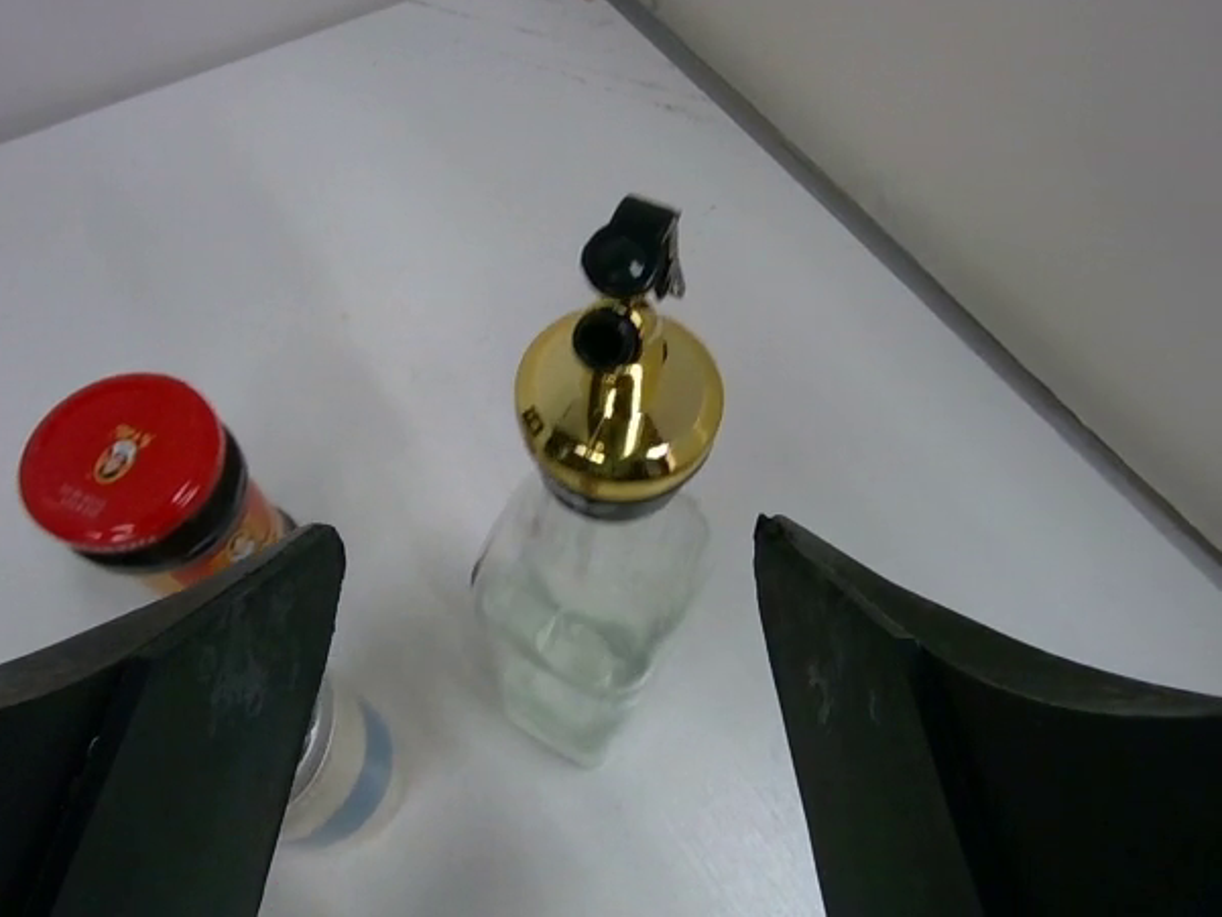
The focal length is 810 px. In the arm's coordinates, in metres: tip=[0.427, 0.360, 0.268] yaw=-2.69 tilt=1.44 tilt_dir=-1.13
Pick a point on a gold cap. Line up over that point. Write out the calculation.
Gold cap: pixel (619, 389)
Going straight down, the gripper lands at: (547, 538)
Offset right in the image ~ 0.011 m
Offset up in the image ~ 0.008 m
Image right, in the arm's axes = (cos(yaw), sin(yaw)) = (cos(-2.69), sin(-2.69)) = (-0.900, -0.436)
Image up, in the arm's axes = (-sin(yaw), cos(yaw)) = (0.436, -0.900)
Move = offset right * image right + offset up * image up = 0.011 * (-0.900, -0.436) + 0.008 * (0.436, -0.900) = (-0.006, -0.012) m
New position = tip + move = (0.427, 0.360) + (-0.006, -0.012) = (0.421, 0.348) m
Distance to move = sqrt((-0.006)**2 + (-0.012)**2) = 0.013 m
Lined up to begin with (within 0.02 m)? 0.013 < 0.02, so yes
